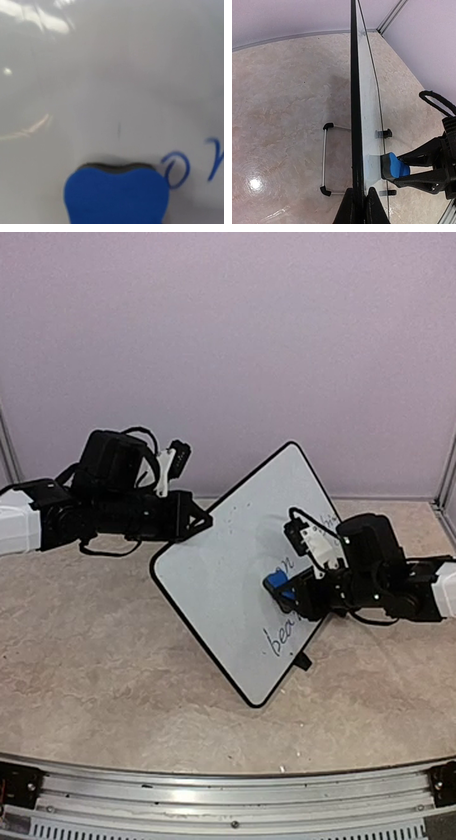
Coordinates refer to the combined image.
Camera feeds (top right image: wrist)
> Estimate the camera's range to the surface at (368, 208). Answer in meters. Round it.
Approximately 0.07 m.
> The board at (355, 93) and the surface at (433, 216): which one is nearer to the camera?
The board at (355, 93).
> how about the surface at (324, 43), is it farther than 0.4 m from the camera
Yes.
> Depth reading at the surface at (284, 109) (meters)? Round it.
Approximately 0.35 m.
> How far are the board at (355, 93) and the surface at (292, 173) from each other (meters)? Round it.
Approximately 0.26 m.
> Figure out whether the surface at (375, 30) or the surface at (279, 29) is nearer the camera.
The surface at (279, 29).
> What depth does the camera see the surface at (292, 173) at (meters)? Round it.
Approximately 0.29 m.
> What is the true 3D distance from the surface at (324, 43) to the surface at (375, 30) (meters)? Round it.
Approximately 0.34 m.
